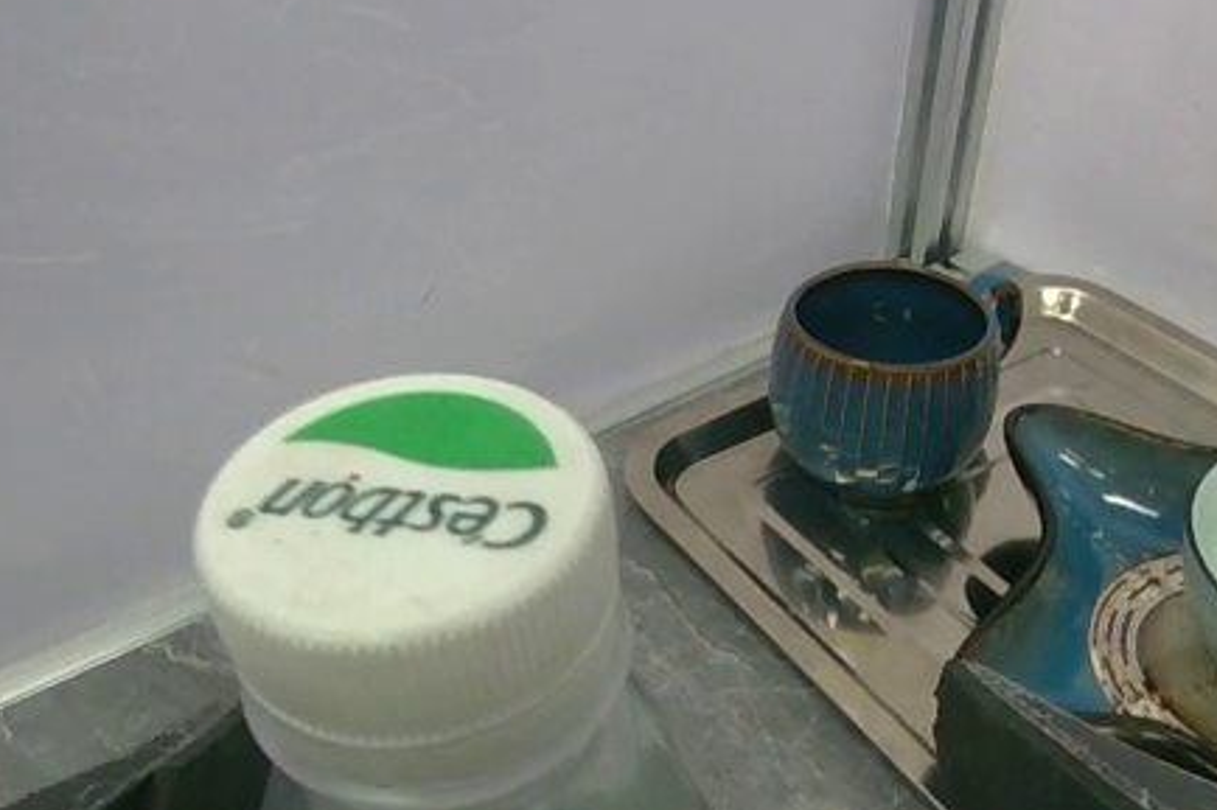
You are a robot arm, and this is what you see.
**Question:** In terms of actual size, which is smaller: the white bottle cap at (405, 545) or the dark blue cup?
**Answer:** white bottle cap

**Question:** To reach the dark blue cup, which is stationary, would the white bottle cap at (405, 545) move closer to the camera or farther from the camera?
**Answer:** farther

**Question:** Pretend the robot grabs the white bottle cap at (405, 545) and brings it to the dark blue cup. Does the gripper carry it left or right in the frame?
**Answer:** right

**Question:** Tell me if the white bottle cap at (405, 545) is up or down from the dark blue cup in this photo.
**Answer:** down

